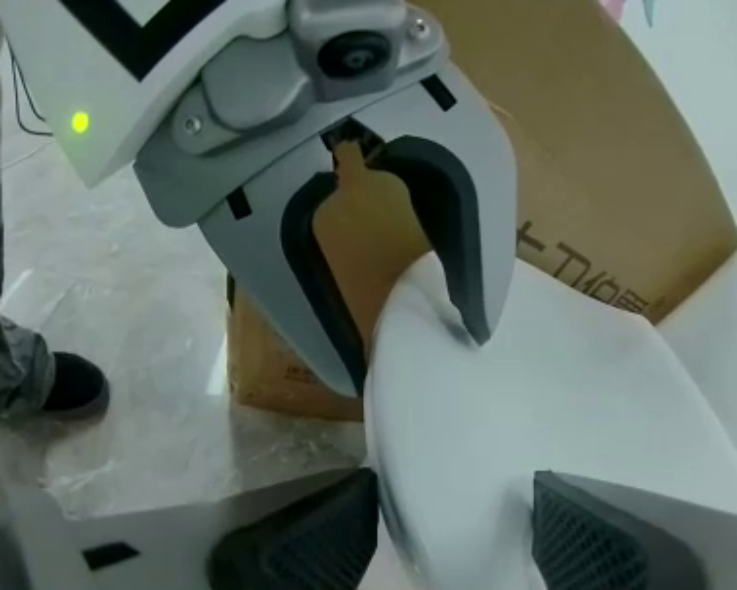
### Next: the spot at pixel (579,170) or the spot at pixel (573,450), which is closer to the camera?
The spot at pixel (573,450)

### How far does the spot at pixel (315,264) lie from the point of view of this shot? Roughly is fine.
About 12 centimetres

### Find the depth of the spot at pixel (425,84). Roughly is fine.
About 10 centimetres

